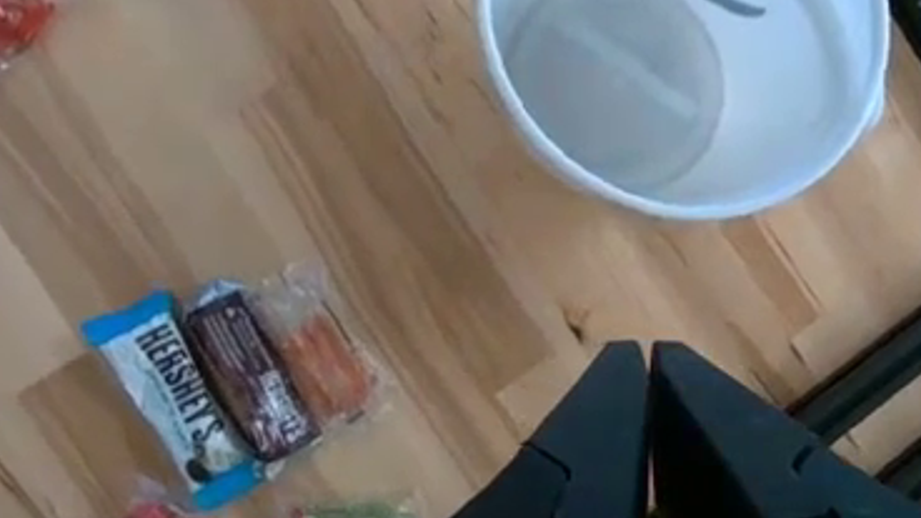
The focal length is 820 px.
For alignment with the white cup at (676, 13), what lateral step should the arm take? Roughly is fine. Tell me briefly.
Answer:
Should be 4 cm right.
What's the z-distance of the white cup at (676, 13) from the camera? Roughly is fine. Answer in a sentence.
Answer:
I'd say 40 cm.
